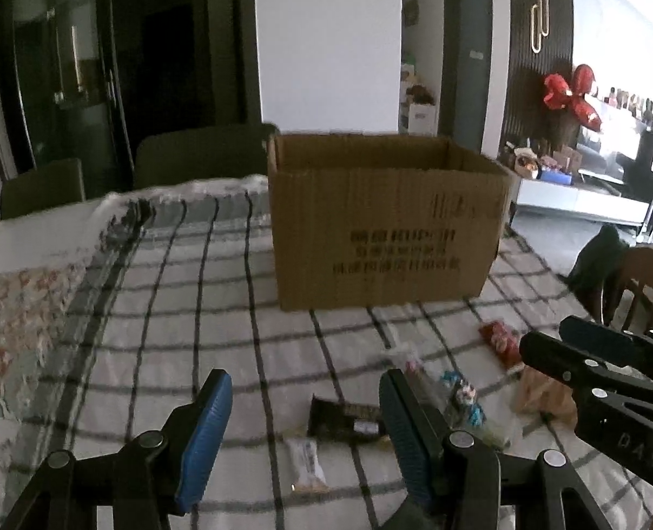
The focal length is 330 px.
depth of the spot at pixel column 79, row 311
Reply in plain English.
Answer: I'd say 328 millimetres.
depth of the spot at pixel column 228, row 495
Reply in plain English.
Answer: I'd say 180 millimetres.
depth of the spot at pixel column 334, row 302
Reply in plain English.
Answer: I'd say 336 millimetres.
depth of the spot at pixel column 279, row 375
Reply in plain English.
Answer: I'd say 272 millimetres.
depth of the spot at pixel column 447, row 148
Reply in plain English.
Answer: I'd say 395 millimetres.
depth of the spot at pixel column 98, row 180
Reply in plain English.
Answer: I'd say 1425 millimetres.
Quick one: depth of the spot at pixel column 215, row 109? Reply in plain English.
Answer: Close to 1406 millimetres.
